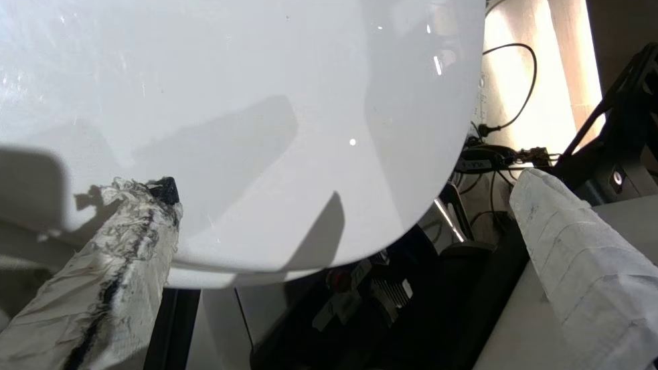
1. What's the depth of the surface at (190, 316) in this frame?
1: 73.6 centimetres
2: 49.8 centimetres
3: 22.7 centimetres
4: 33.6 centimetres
4
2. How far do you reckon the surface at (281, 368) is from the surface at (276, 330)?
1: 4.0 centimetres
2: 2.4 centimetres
1
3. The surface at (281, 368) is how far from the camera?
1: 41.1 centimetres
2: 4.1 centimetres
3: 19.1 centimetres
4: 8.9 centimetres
1
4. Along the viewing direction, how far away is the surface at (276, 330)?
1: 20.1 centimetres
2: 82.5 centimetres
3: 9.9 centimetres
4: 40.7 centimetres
4
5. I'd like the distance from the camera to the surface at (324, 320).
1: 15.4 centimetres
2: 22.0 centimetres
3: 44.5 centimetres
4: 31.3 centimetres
3
